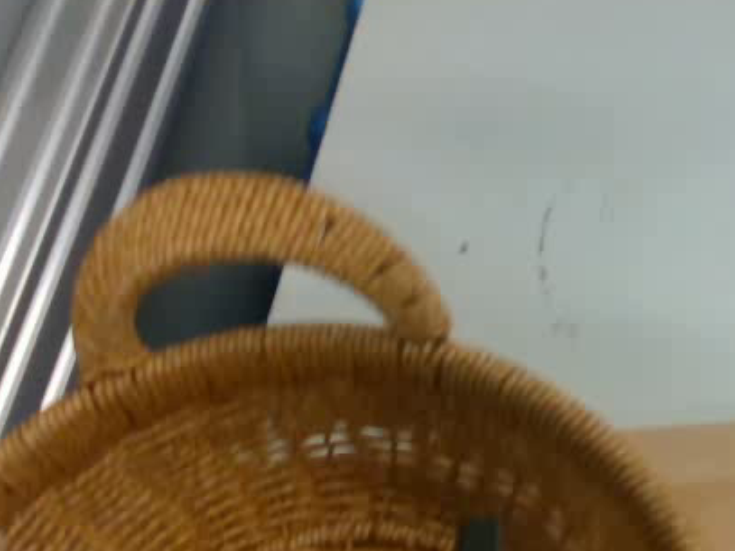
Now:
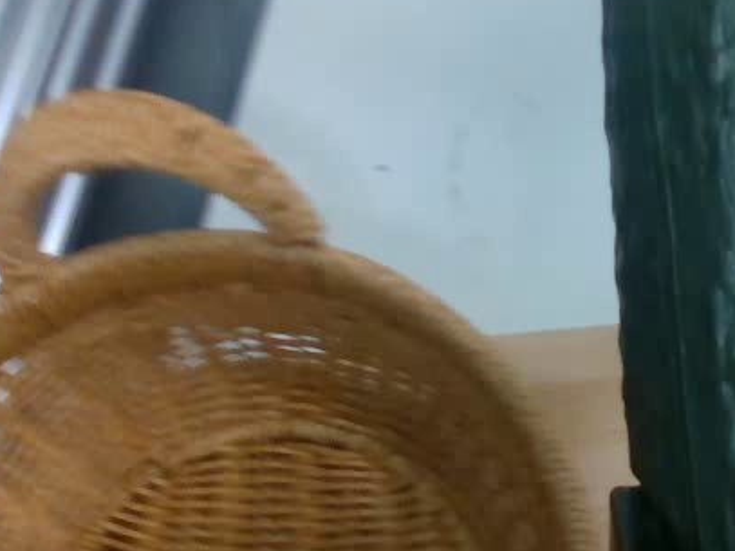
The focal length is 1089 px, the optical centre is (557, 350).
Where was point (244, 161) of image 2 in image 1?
[377, 251]
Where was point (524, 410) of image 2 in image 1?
[680, 526]
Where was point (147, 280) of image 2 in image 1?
[242, 373]
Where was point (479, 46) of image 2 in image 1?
[558, 131]
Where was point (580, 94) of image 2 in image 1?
[667, 184]
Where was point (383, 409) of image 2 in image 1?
[481, 512]
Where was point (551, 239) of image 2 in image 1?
[643, 332]
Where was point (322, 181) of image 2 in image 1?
hidden
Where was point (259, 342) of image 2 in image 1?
[351, 437]
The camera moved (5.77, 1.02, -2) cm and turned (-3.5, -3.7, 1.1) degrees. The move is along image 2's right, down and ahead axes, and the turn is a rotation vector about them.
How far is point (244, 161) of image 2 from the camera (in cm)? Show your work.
Match in image 1: (377, 251)
Lens distortion: small
Without the rotation = (377, 251) rotated by (3.5, 3.7, -1.1) degrees = (445, 187)
Disparity in x = 445 - 244 = 201 px
Pixels from centre = 445 - 557 = -112 px
Depth = (focal length · move right - pixels from centre · move ahead) / disparity = (1089 · 5.77 - (-112) · (-2)) / 201 = (6283.53 - 224) / 201 = 6059.53 / 201 = 30.1 cm
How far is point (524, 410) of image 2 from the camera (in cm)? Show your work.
Match in image 1: (680, 526)
Lens distortion: small
Without the rotation = (680, 526) rotated by (3.5, 3.7, -1.1) degrees = (753, 457)
Disparity in x = 753 - 524 = 229 px
Pixels from centre = 753 - 557 = 196 px
Depth = (focal length · move right - pixels from centre · move ahead) / disparity = (1089 · 5.77 - 196 · (-2)) / 229 = (6283.53 - (-392)) / 229 = 6675.53 / 229 = 29.2 cm
